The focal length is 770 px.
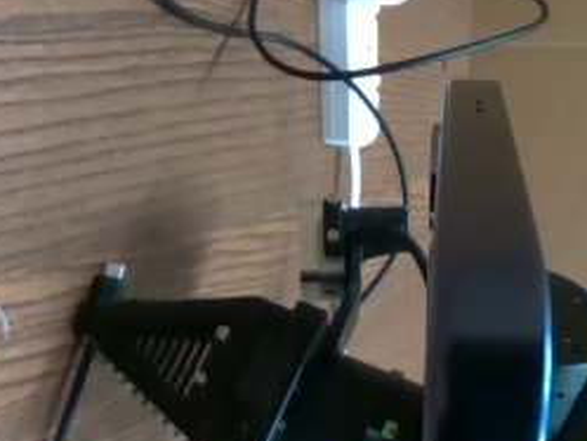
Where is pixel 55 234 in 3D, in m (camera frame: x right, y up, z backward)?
(-0.098, -0.007, -0.348)

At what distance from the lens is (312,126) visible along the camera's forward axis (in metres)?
0.562

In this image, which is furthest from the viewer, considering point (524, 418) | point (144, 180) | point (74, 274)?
point (144, 180)

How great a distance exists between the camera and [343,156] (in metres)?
0.613

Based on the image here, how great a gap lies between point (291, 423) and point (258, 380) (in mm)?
23

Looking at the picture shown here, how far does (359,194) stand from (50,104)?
1.032 feet

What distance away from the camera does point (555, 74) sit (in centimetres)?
90.1

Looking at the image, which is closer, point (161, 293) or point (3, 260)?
point (3, 260)

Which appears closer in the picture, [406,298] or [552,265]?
[406,298]

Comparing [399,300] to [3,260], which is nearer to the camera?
[3,260]

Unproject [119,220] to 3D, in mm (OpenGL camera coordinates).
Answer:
(-80, -1, -384)

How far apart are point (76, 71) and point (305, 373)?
16.3 cm

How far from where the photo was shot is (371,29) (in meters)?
0.578

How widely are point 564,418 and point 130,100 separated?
248mm

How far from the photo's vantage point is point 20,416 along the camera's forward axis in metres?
0.336

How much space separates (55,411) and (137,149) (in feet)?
0.417

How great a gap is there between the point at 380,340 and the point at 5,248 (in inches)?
17.67

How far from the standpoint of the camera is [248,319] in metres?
0.332

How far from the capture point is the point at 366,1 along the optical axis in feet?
1.778

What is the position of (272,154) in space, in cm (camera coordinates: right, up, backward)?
(-1.1, 4.2, -51.1)

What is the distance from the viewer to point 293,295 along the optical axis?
1.807 feet

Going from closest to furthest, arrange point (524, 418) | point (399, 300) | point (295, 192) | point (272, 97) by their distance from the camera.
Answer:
point (524, 418)
point (272, 97)
point (295, 192)
point (399, 300)

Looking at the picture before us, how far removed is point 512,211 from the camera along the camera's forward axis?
0.075 metres
